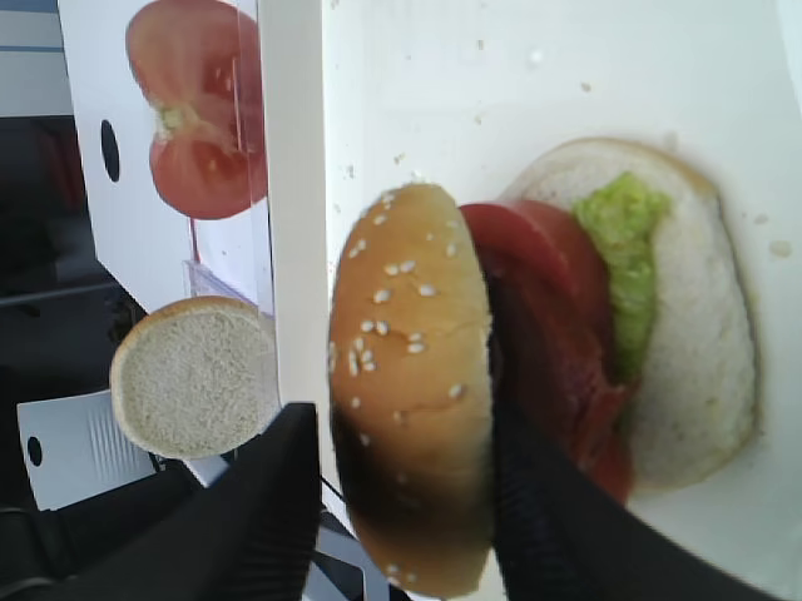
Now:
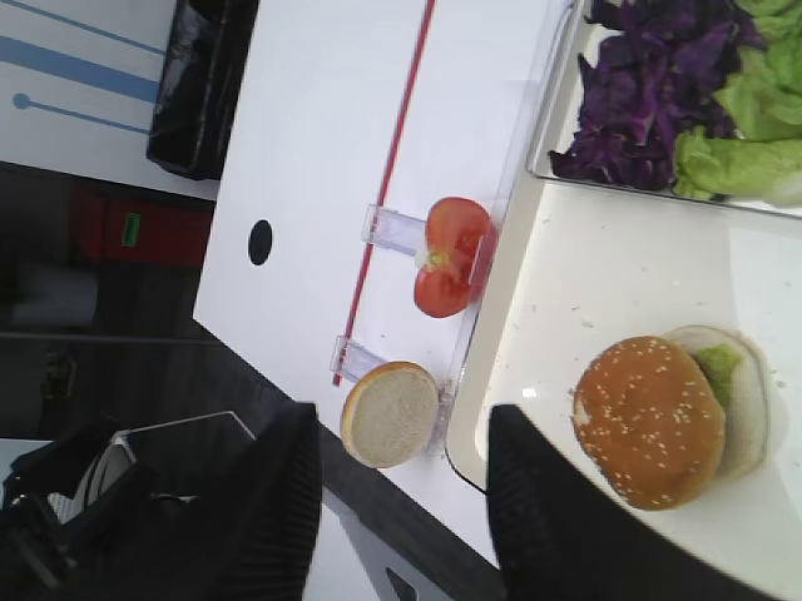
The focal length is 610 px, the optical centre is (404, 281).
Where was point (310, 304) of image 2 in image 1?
[161, 222]
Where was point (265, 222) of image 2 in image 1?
[106, 122]
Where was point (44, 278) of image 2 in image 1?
[71, 229]
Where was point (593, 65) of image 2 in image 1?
out of view
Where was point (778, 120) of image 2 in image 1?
out of view
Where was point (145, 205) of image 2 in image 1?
hidden
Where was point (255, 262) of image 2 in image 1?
[112, 178]
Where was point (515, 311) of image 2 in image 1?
[333, 182]
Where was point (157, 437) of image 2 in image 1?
hidden
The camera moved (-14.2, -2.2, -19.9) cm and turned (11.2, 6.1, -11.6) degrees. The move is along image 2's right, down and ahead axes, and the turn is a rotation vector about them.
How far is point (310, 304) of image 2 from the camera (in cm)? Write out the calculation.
Same point in image 1: (161, 222)
Lens distortion: small
Corrected for the turn = (161, 222) rotated by (-11.2, -6.1, 11.6) degrees = (90, 284)
Disparity in x = 90 - 310 = -220 px
Pixels from centre = 90 - 404 = -314 px
Depth = (focal length · move right - pixels from centre · move ahead) / disparity = (610 · (-14.2) - (-314) · (-19.9)) / (-220) = (-8662 - 6248.6) / (-220) = -14910.6 / (-220) = 67.8 cm
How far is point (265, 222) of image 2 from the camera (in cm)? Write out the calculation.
Same point in image 1: (106, 122)
Lens distortion: small
Corrected for the turn = (106, 122) rotated by (-11.2, -6.1, 11.6) degrees = (63, 175)
Disparity in x = 63 - 265 = -202 px
Pixels from centre = 63 - 404 = -341 px
Depth = (focal length · move right - pixels from centre · move ahead) / disparity = (610 · (-14.2) - (-341) · (-19.9)) / (-202) = (-8662 - 6785.9) / (-202) = -15447.9 / (-202) = 76.5 cm
